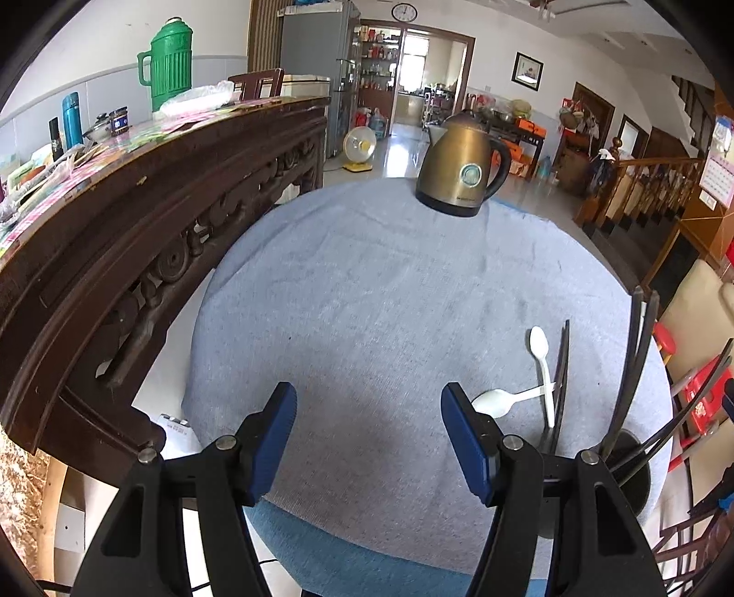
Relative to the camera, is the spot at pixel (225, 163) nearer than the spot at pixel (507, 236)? yes
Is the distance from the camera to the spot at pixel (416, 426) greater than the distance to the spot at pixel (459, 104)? no
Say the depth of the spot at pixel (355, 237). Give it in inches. around 17.4 inches
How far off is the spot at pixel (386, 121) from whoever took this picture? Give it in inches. around 135.4 inches
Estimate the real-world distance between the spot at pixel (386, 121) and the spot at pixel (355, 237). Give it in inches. around 159.6 inches
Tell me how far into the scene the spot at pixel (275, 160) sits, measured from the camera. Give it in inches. around 19.4 inches
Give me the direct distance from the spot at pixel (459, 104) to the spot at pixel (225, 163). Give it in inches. around 180.5 inches
